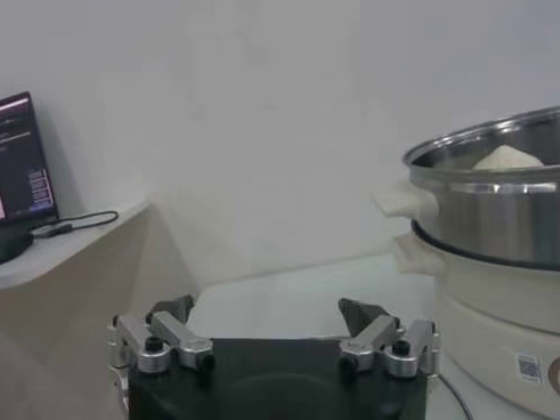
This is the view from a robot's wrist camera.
**Tell me the distance between point x=245, y=356 and the steamer at x=525, y=218.**
From point x=245, y=356 to the steamer at x=525, y=218 it is 21.4cm.

**So how much further back is the steamer at x=525, y=218 than point x=245, y=356, then?**
Subtracting the depth of point x=245, y=356 from that of the steamer at x=525, y=218 gives 10.4cm.

**Under 28cm from the camera, point x=405, y=224?**
no

